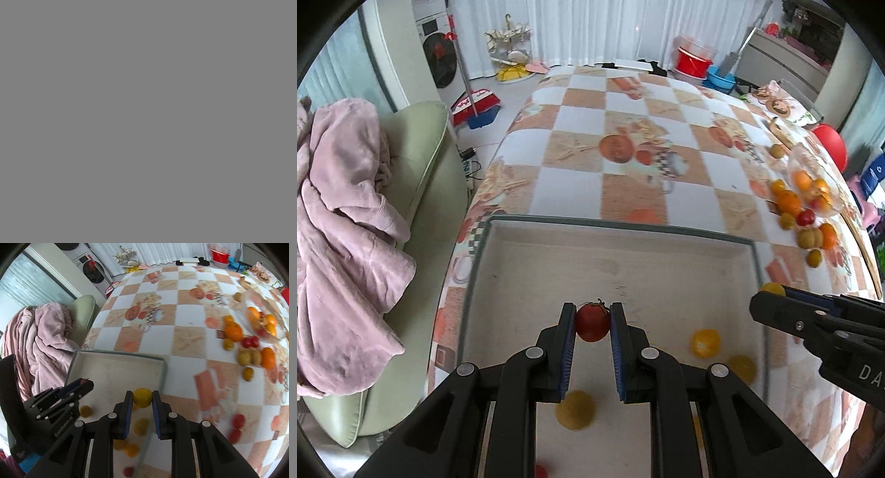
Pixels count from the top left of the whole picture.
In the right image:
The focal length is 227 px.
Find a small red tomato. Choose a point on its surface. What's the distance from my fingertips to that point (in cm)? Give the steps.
Where the fingertips would meet: pixel (592, 310), depth ≈ 13.1 cm
Small red tomato: pixel (591, 325), depth ≈ 11.3 cm
Ahead = object depth - fingertip depth = 11.3 - 13.1 = -1.8 cm
Right of the fingertips ≈ 0.0 cm
Down from the fingertips ≈ 0.3 cm
Total distance = sqrt(ahead^2 + right^2 + down^2) = sqrt((-1.8)^2 + 0.0^2 + 0.3^2) = 1.8 cm
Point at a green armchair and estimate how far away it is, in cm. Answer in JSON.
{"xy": [419, 154], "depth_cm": 40.9}
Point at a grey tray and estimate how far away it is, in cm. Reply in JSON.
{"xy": [613, 225], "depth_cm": 15.4}
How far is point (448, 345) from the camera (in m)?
0.141
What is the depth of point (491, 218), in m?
0.148
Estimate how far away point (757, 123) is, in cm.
31.8
